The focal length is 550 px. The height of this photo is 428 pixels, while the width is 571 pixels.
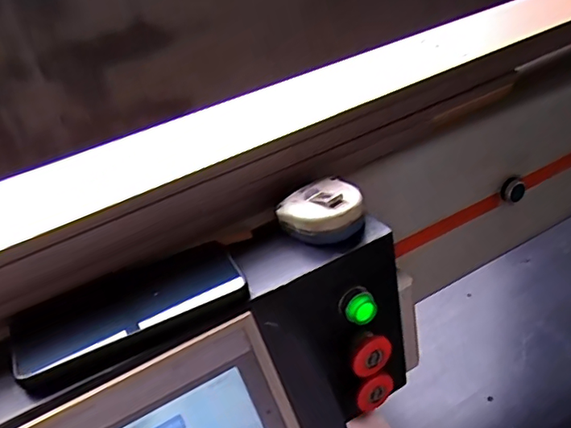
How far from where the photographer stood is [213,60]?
1493 millimetres

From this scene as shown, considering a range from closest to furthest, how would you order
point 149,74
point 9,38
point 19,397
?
1. point 19,397
2. point 9,38
3. point 149,74

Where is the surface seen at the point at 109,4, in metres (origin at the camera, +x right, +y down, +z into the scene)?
(-0.421, -0.503, 1.353)

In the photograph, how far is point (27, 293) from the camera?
411 millimetres

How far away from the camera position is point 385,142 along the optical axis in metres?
0.661

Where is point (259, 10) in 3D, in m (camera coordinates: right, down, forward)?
(-0.066, -0.534, 1.453)

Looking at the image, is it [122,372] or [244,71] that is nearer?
[122,372]

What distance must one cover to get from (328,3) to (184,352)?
134.1 centimetres

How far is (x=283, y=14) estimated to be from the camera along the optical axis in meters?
1.475

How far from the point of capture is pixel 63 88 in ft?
4.473

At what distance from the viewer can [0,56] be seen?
1.269 m

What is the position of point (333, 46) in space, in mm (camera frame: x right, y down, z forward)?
(136, -479, 1565)

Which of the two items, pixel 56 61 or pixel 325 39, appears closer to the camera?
pixel 56 61

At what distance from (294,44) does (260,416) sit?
1.286m

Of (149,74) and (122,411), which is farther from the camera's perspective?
(149,74)

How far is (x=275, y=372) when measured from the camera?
40.2 centimetres

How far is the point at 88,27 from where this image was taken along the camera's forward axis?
53.00 inches

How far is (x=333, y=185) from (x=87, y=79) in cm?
109.8

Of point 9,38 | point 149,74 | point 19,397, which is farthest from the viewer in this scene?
point 149,74

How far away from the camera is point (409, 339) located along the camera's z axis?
522 mm

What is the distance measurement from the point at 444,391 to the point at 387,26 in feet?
3.626

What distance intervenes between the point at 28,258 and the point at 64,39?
1.072 m

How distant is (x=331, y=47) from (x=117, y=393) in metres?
1.350
